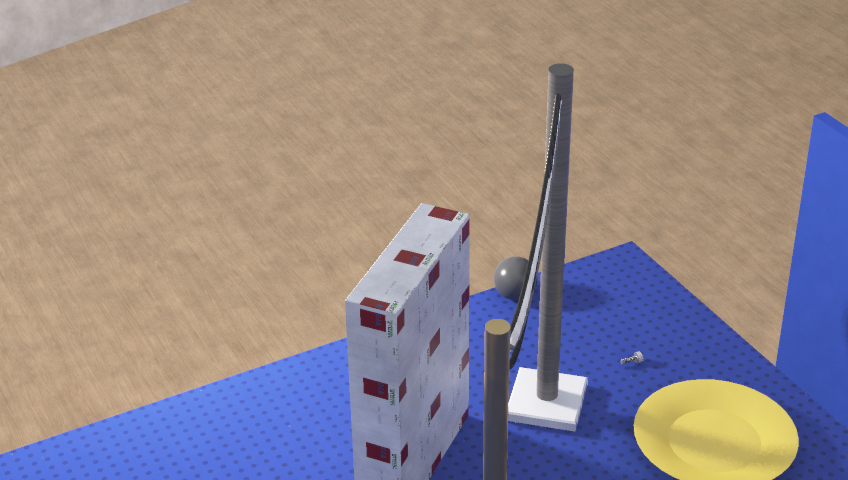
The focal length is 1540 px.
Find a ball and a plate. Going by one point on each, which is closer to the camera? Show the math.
Ball: pixel (511, 277), depth ≈ 195.1 cm
Plate: pixel (715, 432), depth ≈ 177.0 cm
Compare the depths: 177.0 < 195.1
Closer to the camera: plate
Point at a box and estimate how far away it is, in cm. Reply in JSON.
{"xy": [410, 348], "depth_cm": 156.1}
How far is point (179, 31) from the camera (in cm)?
461.7
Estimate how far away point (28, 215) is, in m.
3.812
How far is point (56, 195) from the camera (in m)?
3.885
